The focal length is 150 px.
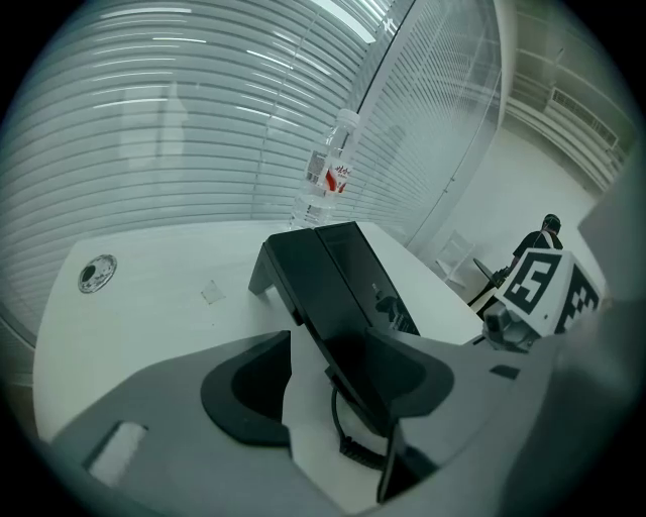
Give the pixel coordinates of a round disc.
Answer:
[97,274]

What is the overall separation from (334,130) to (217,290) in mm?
259

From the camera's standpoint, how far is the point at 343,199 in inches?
17.83

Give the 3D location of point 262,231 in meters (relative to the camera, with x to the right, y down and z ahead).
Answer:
(-0.115, -0.049, 0.276)

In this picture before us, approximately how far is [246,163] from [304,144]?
0.412 feet

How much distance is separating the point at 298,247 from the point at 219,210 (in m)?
0.258

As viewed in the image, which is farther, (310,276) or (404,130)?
(404,130)

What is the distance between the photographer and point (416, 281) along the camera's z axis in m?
0.353

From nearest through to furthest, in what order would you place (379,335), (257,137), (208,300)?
(379,335) → (208,300) → (257,137)

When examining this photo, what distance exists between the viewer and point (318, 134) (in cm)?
27.6

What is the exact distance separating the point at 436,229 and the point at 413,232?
0.877m

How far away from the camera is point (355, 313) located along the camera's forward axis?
116mm

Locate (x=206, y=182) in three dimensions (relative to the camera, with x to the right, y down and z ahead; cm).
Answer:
(-20.8, -13.4, 21.5)

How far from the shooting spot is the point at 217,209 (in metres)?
0.261

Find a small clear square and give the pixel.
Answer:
(210,294)

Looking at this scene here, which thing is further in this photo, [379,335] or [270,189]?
[270,189]

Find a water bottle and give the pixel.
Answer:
(330, 173)

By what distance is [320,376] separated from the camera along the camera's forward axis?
5.20 inches

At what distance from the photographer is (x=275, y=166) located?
0.277 meters

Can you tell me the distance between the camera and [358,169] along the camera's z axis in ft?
1.323
